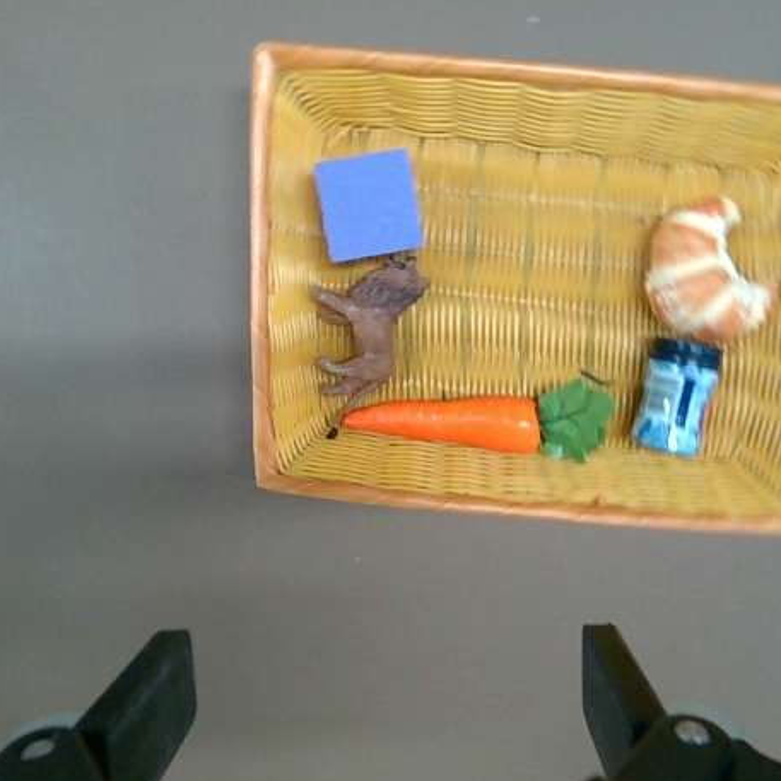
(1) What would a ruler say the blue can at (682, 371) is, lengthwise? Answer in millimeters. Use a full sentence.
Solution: Judging from the image, the blue can at (682, 371) is about 76 mm long.
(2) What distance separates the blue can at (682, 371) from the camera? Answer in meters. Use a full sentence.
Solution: From where the picture was taken, the blue can at (682, 371) is about 0.449 m away.
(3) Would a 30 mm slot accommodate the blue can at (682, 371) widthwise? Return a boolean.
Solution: false
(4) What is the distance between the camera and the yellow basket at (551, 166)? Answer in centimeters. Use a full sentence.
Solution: The depth of the yellow basket at (551, 166) is 46.7 cm.
